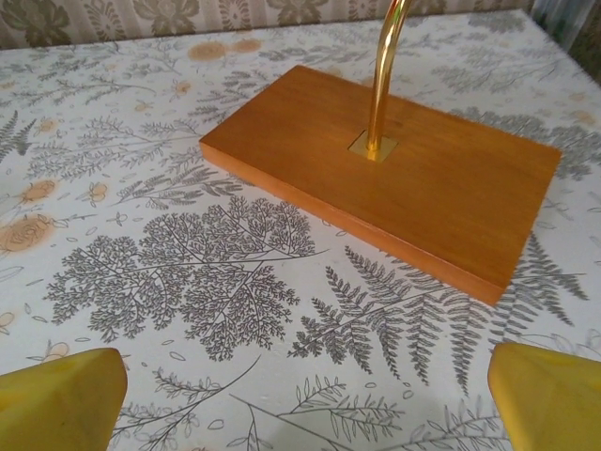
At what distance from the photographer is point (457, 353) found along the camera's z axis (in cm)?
17.6

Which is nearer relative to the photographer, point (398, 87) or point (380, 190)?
point (380, 190)

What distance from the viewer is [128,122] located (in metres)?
0.306

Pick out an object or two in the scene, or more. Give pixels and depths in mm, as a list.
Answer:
- gold post (383,66): 199 mm

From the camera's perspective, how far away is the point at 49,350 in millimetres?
187

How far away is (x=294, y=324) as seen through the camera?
190mm

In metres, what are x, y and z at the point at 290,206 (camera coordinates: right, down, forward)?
(-0.008, -0.012, 0.240)

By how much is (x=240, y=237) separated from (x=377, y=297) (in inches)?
3.51

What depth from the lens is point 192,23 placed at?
16.01 inches

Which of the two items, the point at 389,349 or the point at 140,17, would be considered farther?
the point at 140,17

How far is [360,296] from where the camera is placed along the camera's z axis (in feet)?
0.649

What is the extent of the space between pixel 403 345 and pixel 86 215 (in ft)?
0.703

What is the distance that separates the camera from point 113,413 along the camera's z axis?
0.089m

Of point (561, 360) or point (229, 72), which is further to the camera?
point (229, 72)

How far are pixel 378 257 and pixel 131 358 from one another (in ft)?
0.464

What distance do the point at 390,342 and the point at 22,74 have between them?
1.403 ft

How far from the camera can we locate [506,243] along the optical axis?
0.193 meters

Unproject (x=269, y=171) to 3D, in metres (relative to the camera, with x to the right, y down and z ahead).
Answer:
(-0.022, -0.035, 0.237)
